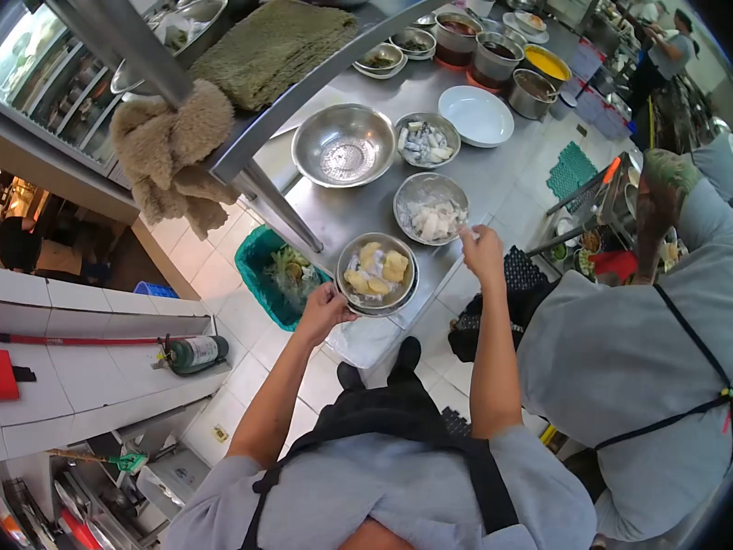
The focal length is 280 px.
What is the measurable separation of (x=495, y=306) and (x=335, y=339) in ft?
2.47

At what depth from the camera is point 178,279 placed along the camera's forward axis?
1414 mm

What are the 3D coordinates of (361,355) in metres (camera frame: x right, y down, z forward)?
(-0.017, 0.307, 1.040)

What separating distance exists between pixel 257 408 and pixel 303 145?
0.58 m

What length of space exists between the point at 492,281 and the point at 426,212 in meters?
0.23

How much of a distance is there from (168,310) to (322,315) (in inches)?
42.63

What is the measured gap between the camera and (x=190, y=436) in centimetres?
125.2

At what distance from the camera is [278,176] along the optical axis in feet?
2.24

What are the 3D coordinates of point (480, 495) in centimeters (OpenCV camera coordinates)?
(11.5, 21.4, 19.4)

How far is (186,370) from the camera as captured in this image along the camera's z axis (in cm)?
103.9

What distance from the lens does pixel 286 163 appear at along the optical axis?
2.266 feet

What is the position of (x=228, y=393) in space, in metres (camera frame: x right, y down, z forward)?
(-0.777, 0.675, 1.353)

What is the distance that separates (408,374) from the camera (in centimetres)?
128.3

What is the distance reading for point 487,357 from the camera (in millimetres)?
429

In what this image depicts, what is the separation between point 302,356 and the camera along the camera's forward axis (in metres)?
0.49

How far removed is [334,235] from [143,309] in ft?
3.31

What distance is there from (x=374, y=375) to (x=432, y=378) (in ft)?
0.97

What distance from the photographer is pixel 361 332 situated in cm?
108.3

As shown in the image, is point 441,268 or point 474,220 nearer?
point 441,268
